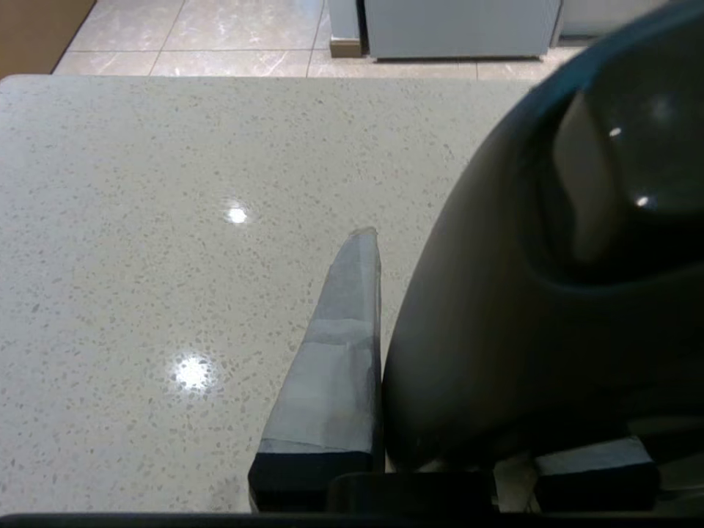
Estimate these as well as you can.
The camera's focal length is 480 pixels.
| the spot at column 105, row 430 depth from viewpoint | 30 cm |
| distance from camera to the spot at column 389, row 95 | 42 cm |
| true distance the spot at column 105, row 430 to the spot at column 389, row 95 | 34 cm |
| the spot at column 497, row 23 depth (from camera) | 145 cm |
| the spot at column 170, row 68 z distance from camera | 188 cm |
